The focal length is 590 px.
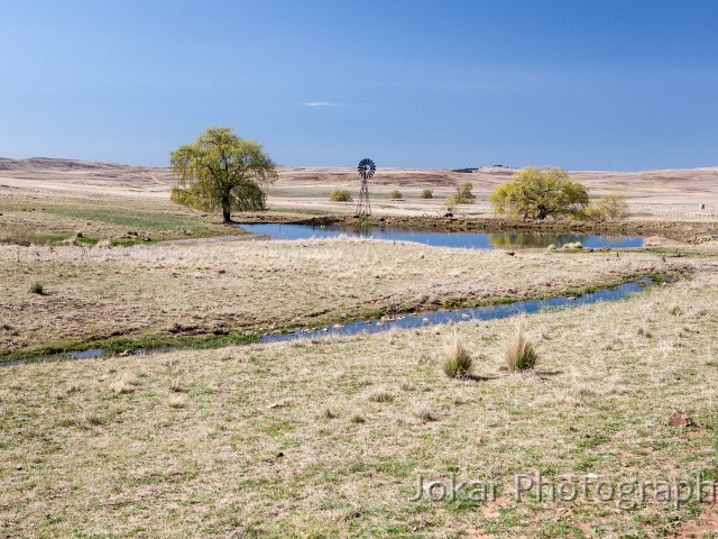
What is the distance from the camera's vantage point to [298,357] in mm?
16753

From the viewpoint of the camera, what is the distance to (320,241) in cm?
4882

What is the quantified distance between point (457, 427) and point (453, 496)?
278cm

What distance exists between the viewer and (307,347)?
18051 millimetres

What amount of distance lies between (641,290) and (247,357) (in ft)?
69.8

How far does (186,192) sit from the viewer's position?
67.0 m

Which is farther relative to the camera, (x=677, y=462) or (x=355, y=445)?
(x=355, y=445)

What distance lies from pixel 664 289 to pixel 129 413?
997 inches

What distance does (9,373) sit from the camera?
15383mm

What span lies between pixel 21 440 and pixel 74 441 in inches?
38.6

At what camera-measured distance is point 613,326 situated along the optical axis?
18954 millimetres

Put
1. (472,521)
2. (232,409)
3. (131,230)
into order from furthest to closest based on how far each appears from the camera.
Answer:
1. (131,230)
2. (232,409)
3. (472,521)

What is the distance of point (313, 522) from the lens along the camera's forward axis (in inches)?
285

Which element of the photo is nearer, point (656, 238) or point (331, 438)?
point (331, 438)

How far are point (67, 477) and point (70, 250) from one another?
31.1 meters

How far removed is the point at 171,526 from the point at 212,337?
526 inches

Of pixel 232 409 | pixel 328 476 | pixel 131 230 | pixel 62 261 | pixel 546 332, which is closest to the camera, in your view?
pixel 328 476

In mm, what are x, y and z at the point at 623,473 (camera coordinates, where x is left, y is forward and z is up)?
(-3565, 8004, -2749)

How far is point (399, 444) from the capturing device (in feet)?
32.4

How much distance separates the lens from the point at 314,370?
15.3 metres

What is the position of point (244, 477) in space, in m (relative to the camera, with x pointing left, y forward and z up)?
(1.72, 8.84, -3.12)

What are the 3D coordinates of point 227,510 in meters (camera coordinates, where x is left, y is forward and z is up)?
(1.73, 7.74, -3.16)

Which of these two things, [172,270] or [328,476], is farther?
[172,270]
